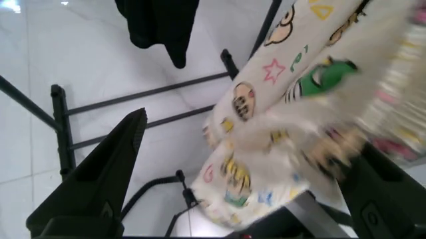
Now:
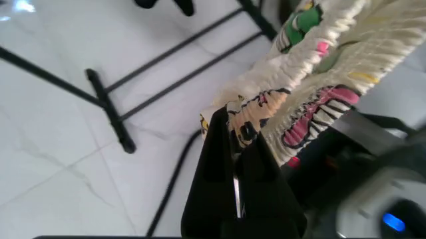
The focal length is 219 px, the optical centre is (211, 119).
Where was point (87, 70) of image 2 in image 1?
[54, 86]
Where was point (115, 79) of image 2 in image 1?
[82, 104]
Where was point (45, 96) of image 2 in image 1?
out of view
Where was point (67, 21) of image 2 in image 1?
[53, 34]
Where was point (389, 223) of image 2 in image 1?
out of view
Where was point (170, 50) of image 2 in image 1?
[150, 91]
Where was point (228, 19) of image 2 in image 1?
[213, 79]
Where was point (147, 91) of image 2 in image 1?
[113, 124]
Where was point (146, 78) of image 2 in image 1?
[115, 111]
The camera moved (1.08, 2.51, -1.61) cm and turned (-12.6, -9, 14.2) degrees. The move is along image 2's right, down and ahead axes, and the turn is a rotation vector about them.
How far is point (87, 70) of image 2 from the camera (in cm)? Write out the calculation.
Match in image 1: (54, 86)
Lens distortion: small
With the camera's turn undone = (54, 86) rotated by (12.6, 9, -14.2) degrees = (88, 75)
Shift in y = 75 − 70 = 5 px, too small to triangulate
Depth by eye ≈ 89.0 cm
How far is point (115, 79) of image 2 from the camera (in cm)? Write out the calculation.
Match in image 1: (82, 104)
Lens distortion: small
With the camera's turn undone = (82, 104) rotated by (12.6, 9, -14.2) degrees = (117, 85)
Shift in y = 85 − 79 = 6 px, too small to triangulate
Depth by eye ≈ 90.8 cm
